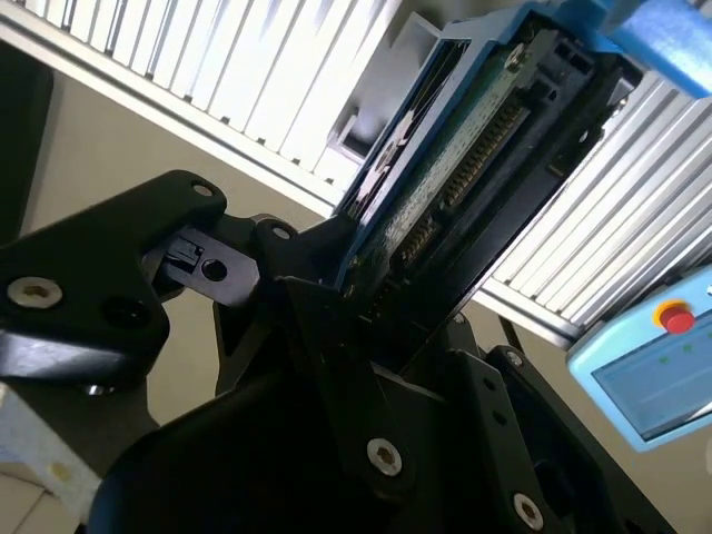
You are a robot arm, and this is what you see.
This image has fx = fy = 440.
Measured from the camera, the farther of the disk at (467, 146) and point (190, 306) is point (190, 306).
The estimated distance from the red button at (676, 319) to the disk at (467, 146) is 0.488 metres.
The scene depth at the red button at (676, 319) is 0.463 metres.
In camera coordinates, point (210, 60) has a depth of 0.414 metres.
In the comparison between point (446, 205) and point (642, 125), the closer to the camera is point (446, 205).
